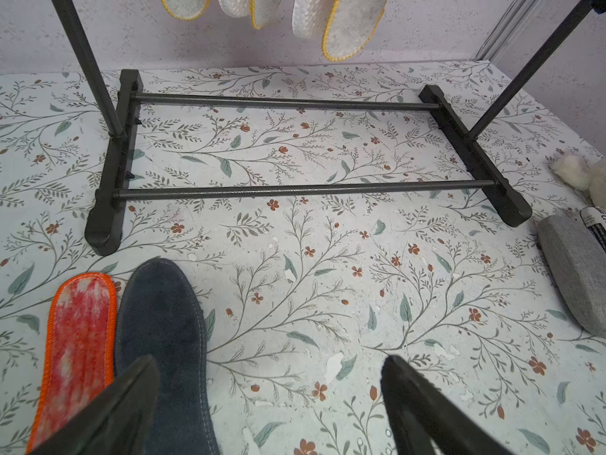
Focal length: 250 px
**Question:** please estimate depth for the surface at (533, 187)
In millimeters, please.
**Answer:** About 467mm.

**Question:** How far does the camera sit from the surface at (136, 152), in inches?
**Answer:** That's 13in.

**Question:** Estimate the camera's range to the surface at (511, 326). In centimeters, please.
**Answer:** It's roughly 33cm from the lens.

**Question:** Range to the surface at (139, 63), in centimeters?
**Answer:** 44cm from the camera.

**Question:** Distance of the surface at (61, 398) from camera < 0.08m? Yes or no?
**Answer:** No

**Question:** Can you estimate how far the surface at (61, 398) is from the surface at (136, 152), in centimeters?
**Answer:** Estimated: 28cm.

